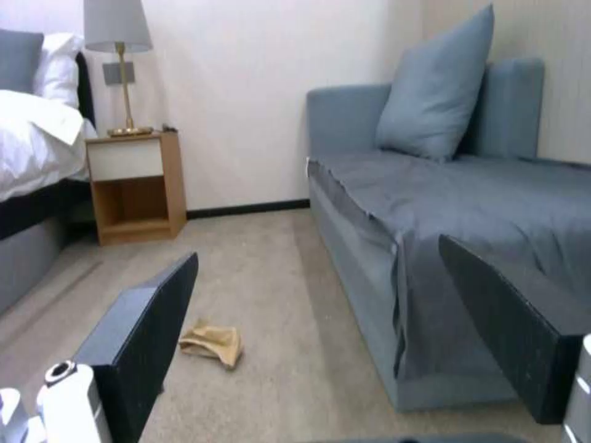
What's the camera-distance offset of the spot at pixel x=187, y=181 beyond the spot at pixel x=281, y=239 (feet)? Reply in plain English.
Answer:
Behind the spot at pixel x=281, y=239, at a greater camera distance, sits the spot at pixel x=187, y=181, by 1.2 feet.
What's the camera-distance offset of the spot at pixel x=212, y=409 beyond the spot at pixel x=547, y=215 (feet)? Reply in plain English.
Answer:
Behind the spot at pixel x=547, y=215, at a greater camera distance, sits the spot at pixel x=212, y=409, by 0.4 feet.
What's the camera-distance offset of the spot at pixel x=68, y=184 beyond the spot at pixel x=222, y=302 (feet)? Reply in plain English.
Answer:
Behind the spot at pixel x=222, y=302, at a greater camera distance, sits the spot at pixel x=68, y=184, by 1.4 feet.
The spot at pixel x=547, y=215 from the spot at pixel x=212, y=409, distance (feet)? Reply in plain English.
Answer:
Measured in 3D, the distance from the spot at pixel x=547, y=215 to the spot at pixel x=212, y=409 is 2.4 feet.
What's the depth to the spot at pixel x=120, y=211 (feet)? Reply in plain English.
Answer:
Looking through the camera, the spot at pixel x=120, y=211 is about 6.0 feet away.
